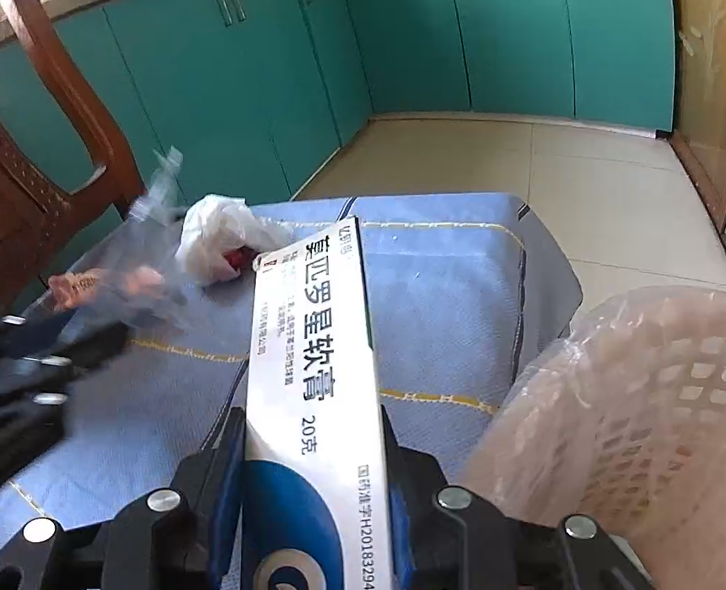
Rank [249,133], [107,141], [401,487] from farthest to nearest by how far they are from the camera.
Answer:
[249,133], [107,141], [401,487]

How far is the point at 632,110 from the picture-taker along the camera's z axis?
1300mm

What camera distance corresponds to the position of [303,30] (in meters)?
1.179

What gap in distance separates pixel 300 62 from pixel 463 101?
2.314 ft

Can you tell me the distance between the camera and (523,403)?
0.145 m

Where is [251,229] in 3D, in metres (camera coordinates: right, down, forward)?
(-0.082, -0.049, 0.307)

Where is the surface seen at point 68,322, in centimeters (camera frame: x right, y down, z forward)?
(-15.0, 1.3, 18.2)

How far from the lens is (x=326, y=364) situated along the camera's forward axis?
0.109 m

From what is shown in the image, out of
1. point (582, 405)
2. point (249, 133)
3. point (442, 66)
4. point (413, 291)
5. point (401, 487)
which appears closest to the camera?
point (401, 487)

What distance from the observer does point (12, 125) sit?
18.43 inches

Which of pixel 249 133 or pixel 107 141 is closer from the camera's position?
pixel 107 141

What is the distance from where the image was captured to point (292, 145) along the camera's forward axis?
4.028 ft

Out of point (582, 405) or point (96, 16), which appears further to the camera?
point (96, 16)

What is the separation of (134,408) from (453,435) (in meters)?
0.209

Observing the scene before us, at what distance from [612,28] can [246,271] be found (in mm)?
1583

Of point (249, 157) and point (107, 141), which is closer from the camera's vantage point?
point (107, 141)

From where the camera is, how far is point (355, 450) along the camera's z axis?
0.302 ft

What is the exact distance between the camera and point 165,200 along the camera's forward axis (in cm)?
19.5

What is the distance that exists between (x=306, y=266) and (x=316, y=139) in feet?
4.338

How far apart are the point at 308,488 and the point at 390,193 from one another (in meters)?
1.242

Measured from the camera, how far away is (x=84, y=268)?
376 millimetres

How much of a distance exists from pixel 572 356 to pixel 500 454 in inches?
1.87

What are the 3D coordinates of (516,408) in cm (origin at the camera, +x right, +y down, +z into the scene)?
(5.7, 4.1, 14.5)
